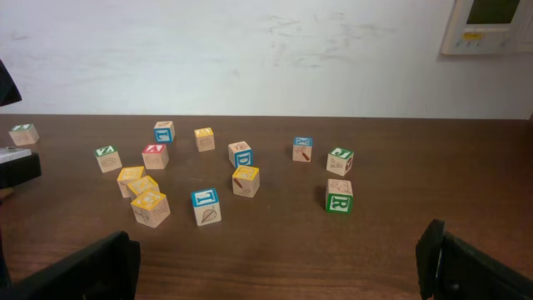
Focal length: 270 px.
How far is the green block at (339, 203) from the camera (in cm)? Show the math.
Physical span ≈ 3.2 cm
Edges: (327, 202), (352, 204)
Span in the image = √((352 − 327)² + (204 − 202)²) = 25 px
Depth = focal length × physical span ÷ span in the image = 270 × 3.2 ÷ 25 = 34.6 cm
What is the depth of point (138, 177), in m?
0.367
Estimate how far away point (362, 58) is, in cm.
56.1
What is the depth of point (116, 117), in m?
0.630
